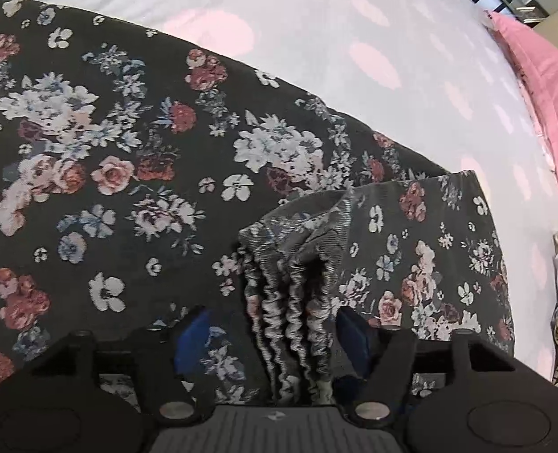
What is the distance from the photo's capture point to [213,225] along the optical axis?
16.1 centimetres

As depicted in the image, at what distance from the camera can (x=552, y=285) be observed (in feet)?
1.197

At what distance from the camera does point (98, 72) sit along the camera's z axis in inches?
6.10

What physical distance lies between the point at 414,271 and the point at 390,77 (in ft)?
0.663

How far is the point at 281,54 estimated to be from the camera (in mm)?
231

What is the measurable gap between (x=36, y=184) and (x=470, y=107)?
486 mm

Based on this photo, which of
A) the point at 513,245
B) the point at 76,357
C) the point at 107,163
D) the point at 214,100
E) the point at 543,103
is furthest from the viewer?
the point at 543,103

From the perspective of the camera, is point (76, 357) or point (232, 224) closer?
point (76, 357)

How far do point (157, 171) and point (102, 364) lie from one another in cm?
10.2

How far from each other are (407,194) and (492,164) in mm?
243

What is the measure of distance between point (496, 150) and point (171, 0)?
43.3 centimetres

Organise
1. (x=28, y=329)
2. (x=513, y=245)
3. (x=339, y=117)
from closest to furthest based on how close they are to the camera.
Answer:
(x=28, y=329) → (x=339, y=117) → (x=513, y=245)

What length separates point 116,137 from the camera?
0.495ft

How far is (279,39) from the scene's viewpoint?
237 mm

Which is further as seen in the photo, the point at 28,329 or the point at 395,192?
the point at 395,192

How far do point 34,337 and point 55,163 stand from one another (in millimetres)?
80

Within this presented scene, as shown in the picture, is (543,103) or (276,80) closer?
(276,80)

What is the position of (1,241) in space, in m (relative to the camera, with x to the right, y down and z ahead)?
(-0.122, 0.006, 0.108)

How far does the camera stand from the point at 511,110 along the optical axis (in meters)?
0.530

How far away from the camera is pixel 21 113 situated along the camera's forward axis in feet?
0.415

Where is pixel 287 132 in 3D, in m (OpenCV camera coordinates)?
(0.006, -0.058, 0.200)

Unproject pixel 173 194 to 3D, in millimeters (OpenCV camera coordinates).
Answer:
(-51, -16, 156)

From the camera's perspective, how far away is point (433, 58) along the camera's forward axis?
39.1cm
